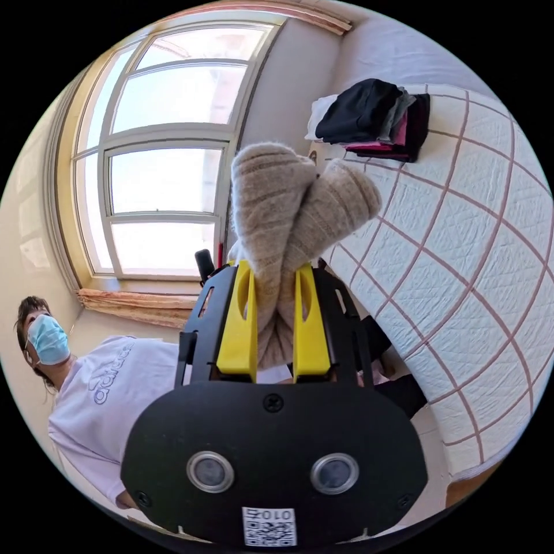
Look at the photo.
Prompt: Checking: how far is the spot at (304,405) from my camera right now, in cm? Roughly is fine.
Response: 4

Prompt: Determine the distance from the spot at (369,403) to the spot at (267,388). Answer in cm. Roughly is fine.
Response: 4

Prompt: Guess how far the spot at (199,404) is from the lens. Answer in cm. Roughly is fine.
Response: 4

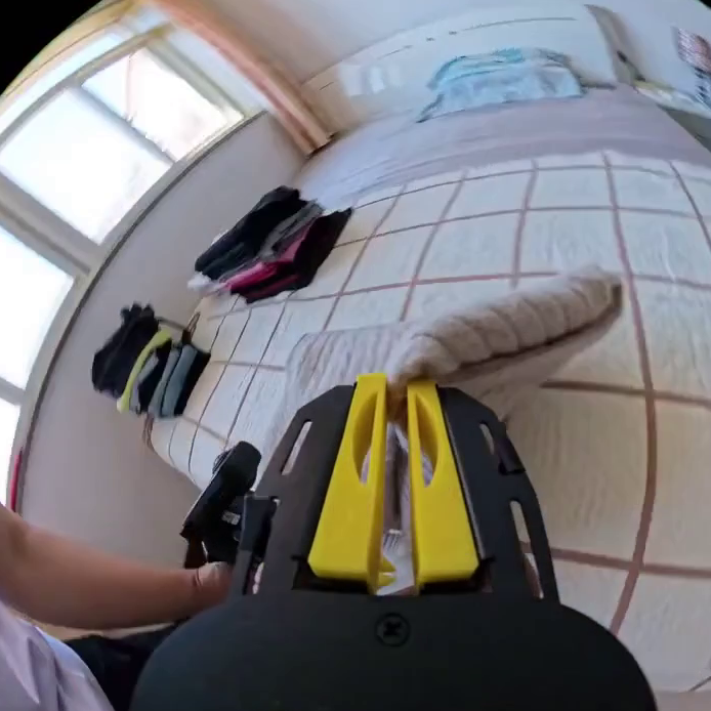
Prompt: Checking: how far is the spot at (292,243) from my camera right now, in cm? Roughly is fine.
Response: 64

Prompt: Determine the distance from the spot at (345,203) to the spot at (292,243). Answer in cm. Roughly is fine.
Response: 28

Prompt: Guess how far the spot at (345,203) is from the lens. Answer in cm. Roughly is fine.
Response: 81

